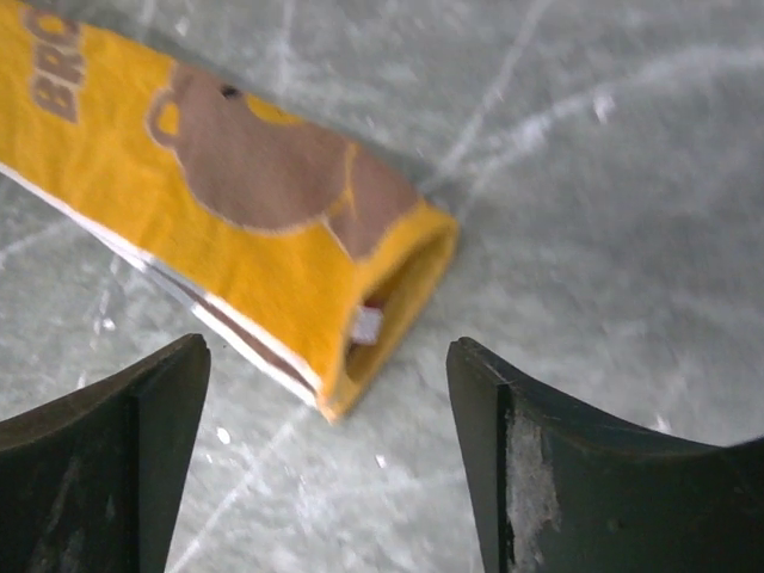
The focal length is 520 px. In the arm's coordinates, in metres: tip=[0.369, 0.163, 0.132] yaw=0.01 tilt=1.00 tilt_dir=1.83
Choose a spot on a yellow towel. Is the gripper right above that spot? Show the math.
Yellow towel: pixel (244, 203)
Where the gripper would land: (426, 340)
Offset right in the picture ~ -0.103 m
Offset up in the picture ~ 0.078 m
Picture right, in the arm's axes = (cos(yaw), sin(yaw)) = (cos(0.01), sin(0.01)) = (1.000, 0.010)
Picture up, in the arm's axes = (-sin(yaw), cos(yaw)) = (-0.010, 1.000)
Move = offset right * picture right + offset up * picture up = -0.103 * (1.000, 0.010) + 0.078 * (-0.010, 1.000) = (-0.104, 0.077) m
Target = tip + move = (0.369, 0.163) + (-0.104, 0.077) = (0.265, 0.240) m
Length of the move = sqrt((-0.104)**2 + 0.077**2) = 0.129 m
Lined up (within 0.02 m)? 0.129 >= 0.02, so no
